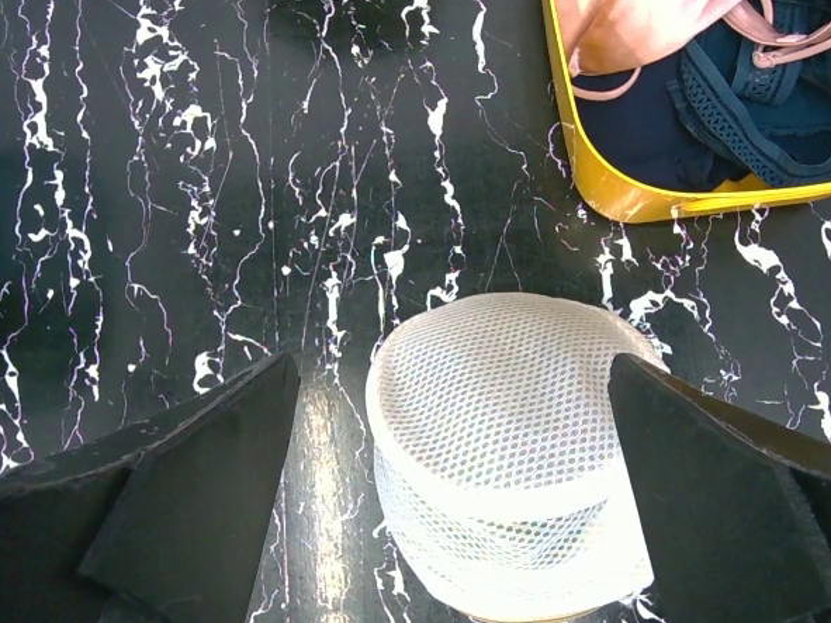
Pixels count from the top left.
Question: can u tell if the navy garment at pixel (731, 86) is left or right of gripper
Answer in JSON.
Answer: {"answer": "right"}

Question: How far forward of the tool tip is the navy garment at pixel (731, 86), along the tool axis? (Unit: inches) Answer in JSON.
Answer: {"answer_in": 8.7}

